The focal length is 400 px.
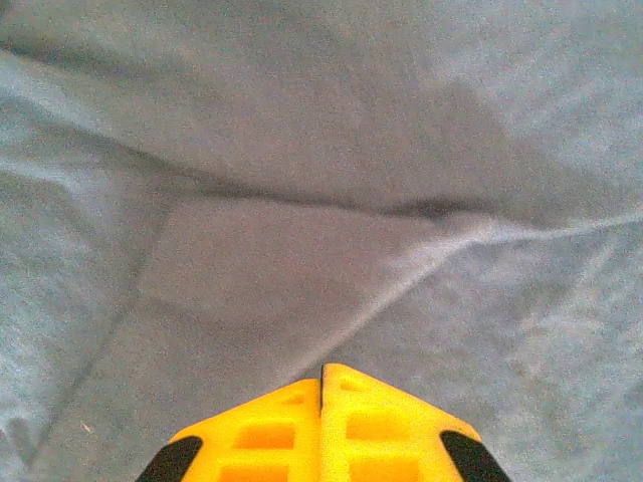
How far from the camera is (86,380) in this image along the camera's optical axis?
149 millimetres

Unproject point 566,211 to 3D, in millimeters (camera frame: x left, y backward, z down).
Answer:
(-94, -148, -12)

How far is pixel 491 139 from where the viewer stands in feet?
0.46

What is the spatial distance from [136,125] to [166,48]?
2.7 centimetres

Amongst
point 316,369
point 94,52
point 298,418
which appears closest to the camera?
point 298,418

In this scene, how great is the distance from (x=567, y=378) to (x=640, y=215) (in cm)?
7.1

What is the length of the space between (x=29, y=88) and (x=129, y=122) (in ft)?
0.11

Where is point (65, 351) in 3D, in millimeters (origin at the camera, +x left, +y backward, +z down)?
(94, -147, 41)

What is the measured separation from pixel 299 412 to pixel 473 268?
0.345ft

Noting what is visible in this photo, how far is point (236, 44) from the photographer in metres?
0.13

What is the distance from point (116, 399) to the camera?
0.15 meters

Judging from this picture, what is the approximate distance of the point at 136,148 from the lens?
135mm

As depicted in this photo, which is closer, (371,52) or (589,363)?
(371,52)

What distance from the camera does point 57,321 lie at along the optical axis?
0.14 m

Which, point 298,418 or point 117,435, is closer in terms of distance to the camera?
point 298,418

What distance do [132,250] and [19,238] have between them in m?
0.04

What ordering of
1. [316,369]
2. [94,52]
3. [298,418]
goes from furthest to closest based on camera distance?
1. [316,369]
2. [94,52]
3. [298,418]

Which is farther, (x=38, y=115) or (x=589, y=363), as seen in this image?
(x=589, y=363)

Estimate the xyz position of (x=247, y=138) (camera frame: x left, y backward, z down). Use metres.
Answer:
(0.024, -0.136, -0.036)

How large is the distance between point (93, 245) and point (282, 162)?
0.242 ft

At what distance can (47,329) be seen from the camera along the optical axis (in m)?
0.14

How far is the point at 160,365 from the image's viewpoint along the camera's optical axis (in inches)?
5.91

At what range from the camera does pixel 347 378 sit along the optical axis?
79mm
